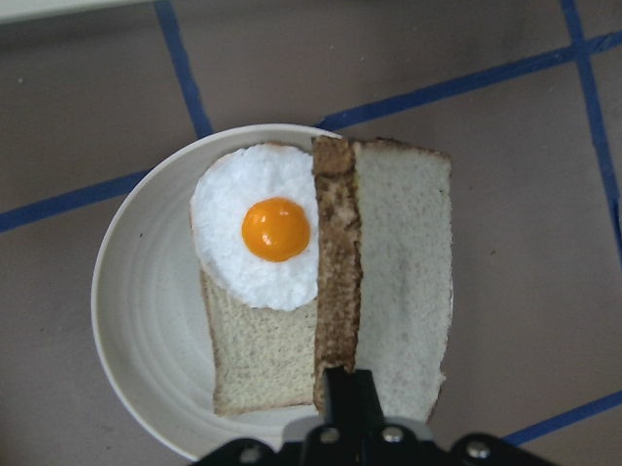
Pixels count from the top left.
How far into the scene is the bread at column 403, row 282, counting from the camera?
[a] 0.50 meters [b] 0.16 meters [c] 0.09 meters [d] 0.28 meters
b
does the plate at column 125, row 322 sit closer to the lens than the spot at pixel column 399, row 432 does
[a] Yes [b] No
b
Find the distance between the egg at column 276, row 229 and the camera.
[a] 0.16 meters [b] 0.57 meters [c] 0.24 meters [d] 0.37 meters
c
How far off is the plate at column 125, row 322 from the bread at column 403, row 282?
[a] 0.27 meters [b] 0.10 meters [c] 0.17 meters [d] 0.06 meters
c
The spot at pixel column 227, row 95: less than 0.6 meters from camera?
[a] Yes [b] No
a
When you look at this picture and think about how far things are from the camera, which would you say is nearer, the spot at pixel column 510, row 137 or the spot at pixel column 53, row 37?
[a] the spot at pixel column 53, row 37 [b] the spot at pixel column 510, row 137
a
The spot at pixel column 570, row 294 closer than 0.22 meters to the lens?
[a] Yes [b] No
b
